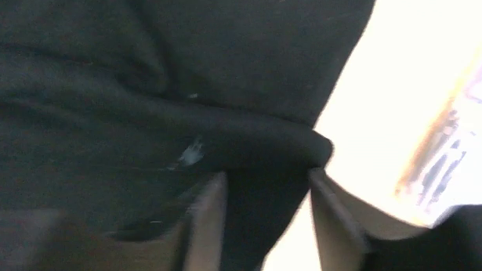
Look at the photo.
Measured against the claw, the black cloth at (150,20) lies left.
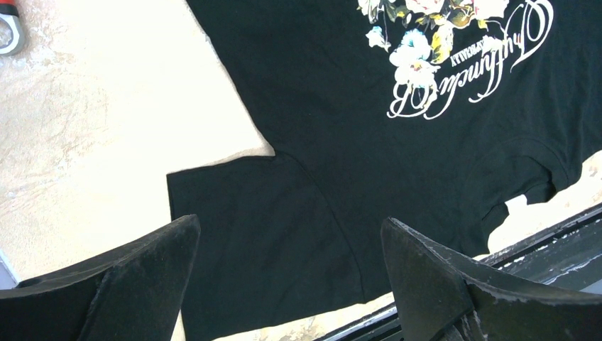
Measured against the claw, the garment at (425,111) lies right.
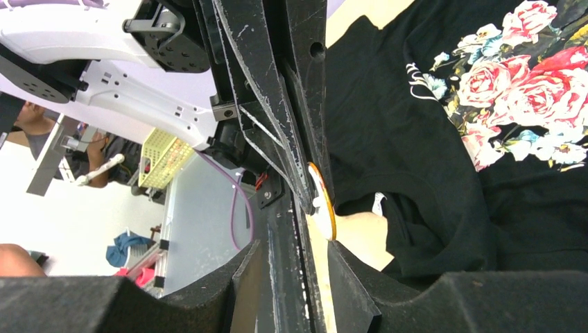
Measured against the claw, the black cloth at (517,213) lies right.
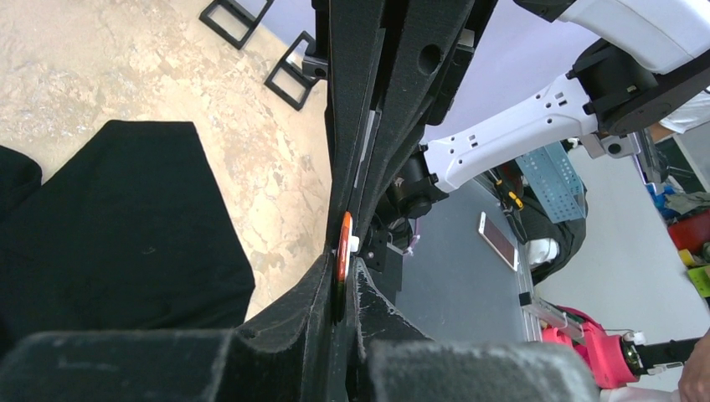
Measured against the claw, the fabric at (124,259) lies left.
